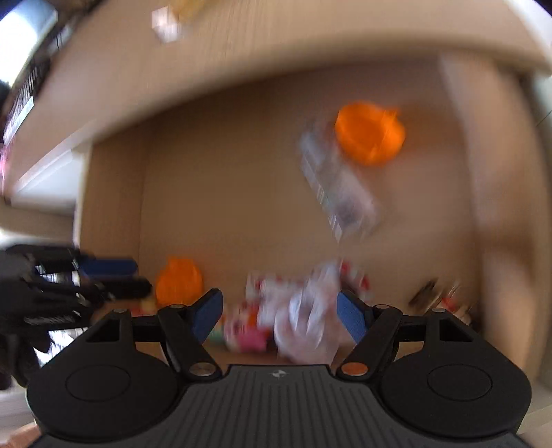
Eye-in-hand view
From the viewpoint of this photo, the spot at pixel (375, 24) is 126 millimeters away.
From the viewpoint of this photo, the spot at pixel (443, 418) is 35 millimeters away.
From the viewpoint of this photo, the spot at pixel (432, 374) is 49 millimeters away.
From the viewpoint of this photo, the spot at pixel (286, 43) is 167 millimeters away.
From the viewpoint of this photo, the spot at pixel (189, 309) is 96 millimeters away.
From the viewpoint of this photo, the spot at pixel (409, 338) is 79 millimeters away.
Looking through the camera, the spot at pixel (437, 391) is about 43 millimeters away.
